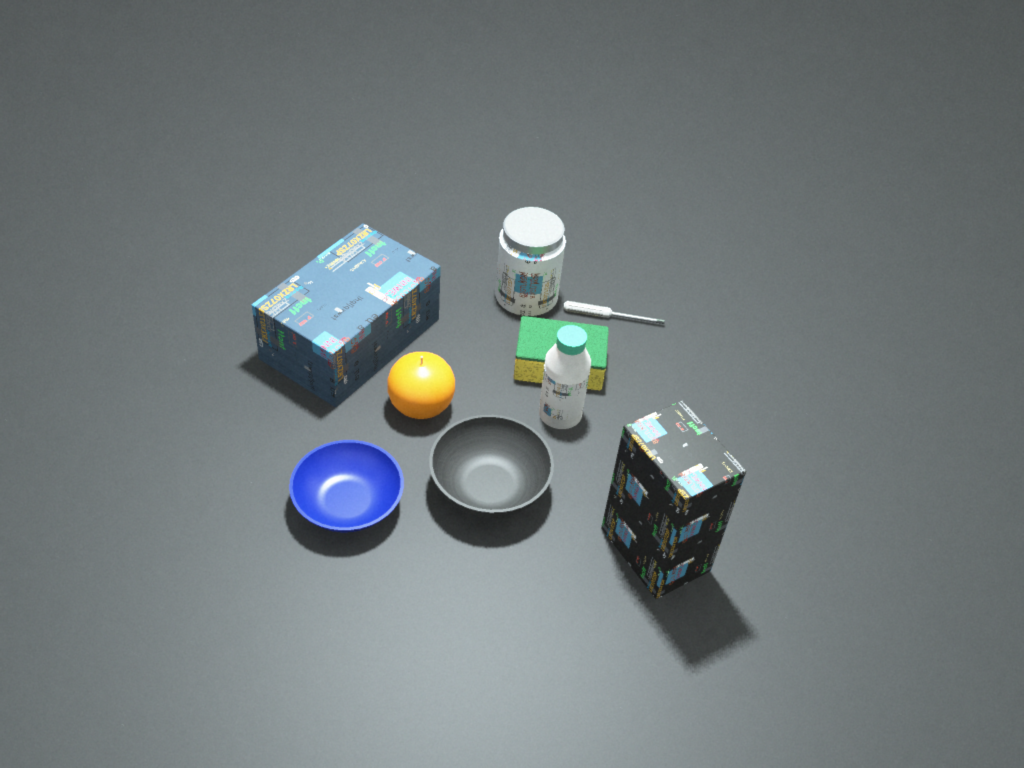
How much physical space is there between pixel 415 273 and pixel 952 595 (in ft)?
2.107

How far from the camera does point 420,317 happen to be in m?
1.270

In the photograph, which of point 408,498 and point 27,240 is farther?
point 27,240

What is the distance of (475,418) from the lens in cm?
116.1

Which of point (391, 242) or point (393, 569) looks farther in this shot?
point (391, 242)

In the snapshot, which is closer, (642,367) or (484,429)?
(484,429)

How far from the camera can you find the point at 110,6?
1725 mm

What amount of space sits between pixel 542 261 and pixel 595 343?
0.109 metres

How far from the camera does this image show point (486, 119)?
62.68 inches

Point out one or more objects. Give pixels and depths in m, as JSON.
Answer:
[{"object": "box", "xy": [347, 313], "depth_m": 1.189}, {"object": "screwdriver", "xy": [602, 311], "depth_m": 1.325}]

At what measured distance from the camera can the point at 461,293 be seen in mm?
1345

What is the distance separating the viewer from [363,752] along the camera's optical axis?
952mm

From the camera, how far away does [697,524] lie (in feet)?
3.302

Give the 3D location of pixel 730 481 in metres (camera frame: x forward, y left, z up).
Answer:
(0.982, -0.190, -0.085)

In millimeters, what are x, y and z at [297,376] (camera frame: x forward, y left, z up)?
(1219, 231, 8)

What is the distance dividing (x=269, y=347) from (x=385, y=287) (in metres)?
0.141

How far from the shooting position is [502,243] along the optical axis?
4.168 ft

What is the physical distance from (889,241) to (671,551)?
0.662 m
